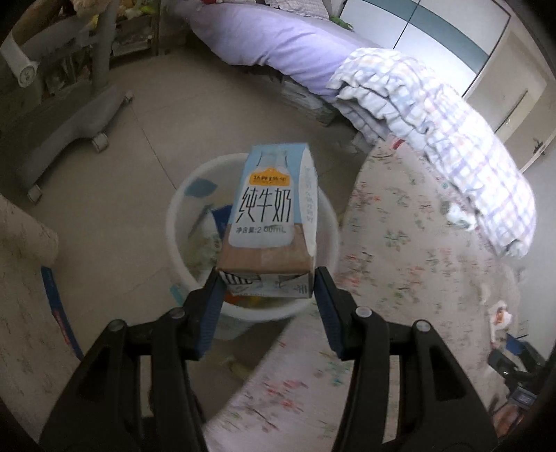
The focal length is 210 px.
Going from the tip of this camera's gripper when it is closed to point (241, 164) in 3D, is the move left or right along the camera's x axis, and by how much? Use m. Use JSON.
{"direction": "left", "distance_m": 0.034}

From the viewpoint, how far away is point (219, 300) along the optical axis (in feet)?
0.32

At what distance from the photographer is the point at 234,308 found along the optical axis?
17.2cm

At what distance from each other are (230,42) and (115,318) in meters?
1.07

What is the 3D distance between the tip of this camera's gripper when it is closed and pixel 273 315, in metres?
0.07

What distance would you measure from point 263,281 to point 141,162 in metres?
0.63

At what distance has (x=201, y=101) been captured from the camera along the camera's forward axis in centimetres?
76.4

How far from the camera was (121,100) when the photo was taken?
0.58 meters

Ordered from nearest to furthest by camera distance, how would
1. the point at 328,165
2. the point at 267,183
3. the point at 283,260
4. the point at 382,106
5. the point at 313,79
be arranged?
the point at 283,260, the point at 267,183, the point at 382,106, the point at 313,79, the point at 328,165

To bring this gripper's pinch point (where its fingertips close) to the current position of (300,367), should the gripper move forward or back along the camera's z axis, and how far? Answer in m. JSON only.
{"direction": "forward", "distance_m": 0.021}

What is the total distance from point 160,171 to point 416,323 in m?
0.65

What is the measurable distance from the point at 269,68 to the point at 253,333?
111.3 cm

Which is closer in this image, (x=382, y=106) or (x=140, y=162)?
(x=382, y=106)

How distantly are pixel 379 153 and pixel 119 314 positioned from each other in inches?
24.36

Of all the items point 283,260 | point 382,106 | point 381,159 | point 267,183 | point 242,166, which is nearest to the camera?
point 283,260

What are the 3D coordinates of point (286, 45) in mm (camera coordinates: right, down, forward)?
(57, -576, 537)

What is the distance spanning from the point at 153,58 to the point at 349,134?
1.27 metres

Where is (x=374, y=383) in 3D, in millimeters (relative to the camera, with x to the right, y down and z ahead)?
(29, 45, 41)

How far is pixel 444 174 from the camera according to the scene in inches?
13.76

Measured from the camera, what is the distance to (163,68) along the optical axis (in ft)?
2.81

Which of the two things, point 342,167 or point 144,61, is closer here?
point 342,167

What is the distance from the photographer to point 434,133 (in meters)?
0.34

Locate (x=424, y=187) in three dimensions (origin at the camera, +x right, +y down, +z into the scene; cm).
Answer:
(28.6, -5.9, 31.8)

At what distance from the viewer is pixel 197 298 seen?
0.09 metres

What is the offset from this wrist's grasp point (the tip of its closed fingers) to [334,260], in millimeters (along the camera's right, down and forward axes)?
(68, 10, 86)

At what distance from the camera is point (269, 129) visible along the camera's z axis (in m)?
0.76

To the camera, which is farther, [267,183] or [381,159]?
[381,159]
